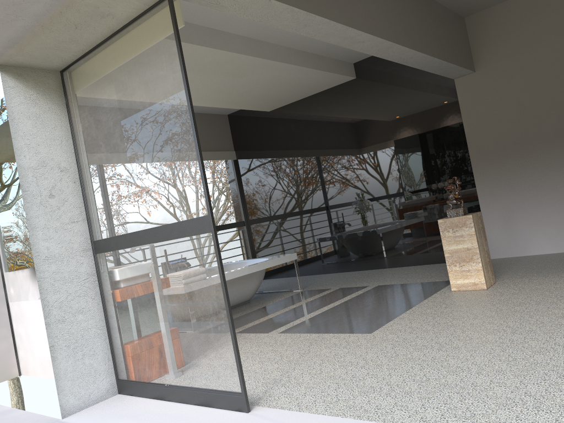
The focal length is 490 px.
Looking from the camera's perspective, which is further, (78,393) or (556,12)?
(556,12)

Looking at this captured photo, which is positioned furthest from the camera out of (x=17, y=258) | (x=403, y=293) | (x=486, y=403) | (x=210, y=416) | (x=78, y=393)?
(x=403, y=293)

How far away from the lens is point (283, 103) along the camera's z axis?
7.78m

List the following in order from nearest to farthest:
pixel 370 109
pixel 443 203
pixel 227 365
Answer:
pixel 227 365 → pixel 443 203 → pixel 370 109

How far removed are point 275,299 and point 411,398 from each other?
3.84 m

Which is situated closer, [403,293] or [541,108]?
[403,293]

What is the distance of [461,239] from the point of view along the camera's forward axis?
455 centimetres

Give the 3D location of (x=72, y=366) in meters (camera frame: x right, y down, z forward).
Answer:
(-1.37, 1.05, 3.20)

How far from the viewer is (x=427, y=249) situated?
663cm

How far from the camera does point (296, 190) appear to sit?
7.93 m

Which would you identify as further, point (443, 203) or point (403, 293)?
point (443, 203)

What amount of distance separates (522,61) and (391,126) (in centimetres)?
178

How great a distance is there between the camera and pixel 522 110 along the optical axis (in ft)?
18.8

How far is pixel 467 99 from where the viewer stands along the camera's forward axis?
20.0 ft

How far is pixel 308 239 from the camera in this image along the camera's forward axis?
788 centimetres

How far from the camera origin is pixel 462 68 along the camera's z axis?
5.70 m

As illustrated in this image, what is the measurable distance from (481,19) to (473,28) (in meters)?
0.13

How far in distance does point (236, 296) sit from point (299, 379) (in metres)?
3.10

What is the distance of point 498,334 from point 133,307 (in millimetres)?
2285

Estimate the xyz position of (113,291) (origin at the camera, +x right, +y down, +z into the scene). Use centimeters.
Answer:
(-87, 44, 252)

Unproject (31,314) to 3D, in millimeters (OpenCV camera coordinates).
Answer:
(-2240, 961, 4361)

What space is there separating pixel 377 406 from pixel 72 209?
2.36 metres

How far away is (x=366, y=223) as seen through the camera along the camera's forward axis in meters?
7.18
